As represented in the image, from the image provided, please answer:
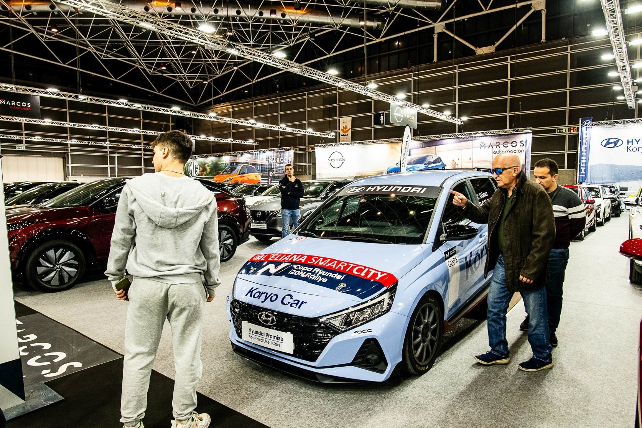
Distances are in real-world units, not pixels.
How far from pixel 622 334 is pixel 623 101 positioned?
1897cm

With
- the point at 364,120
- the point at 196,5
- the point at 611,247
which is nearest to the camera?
the point at 611,247

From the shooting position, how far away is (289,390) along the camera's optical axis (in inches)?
109

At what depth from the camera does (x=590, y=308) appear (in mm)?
4401

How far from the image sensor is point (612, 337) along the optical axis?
3.54 m

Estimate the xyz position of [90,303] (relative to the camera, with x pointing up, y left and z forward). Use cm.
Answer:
(-108, 276, 489)

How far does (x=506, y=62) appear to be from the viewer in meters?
20.2

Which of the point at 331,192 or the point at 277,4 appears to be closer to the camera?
the point at 331,192

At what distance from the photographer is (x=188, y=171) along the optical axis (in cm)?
1729

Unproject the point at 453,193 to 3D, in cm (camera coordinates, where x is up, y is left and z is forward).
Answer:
(16, -107, 316)

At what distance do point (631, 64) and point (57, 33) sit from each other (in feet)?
91.1

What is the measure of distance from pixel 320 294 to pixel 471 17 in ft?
75.6

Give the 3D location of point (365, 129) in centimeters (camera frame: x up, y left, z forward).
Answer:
(535, -285, 2521)

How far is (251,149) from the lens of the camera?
104ft

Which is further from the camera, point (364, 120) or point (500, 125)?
point (364, 120)

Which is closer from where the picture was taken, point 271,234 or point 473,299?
point 473,299

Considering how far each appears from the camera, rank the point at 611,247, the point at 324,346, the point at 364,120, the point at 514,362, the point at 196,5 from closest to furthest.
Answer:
1. the point at 324,346
2. the point at 514,362
3. the point at 611,247
4. the point at 196,5
5. the point at 364,120

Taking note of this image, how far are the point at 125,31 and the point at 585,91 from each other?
23.3 metres

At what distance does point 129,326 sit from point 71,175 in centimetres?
3212

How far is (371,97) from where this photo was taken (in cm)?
2501

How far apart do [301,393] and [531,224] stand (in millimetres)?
1978

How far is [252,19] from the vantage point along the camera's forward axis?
63.5 ft

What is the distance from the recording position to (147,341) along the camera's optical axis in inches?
81.4
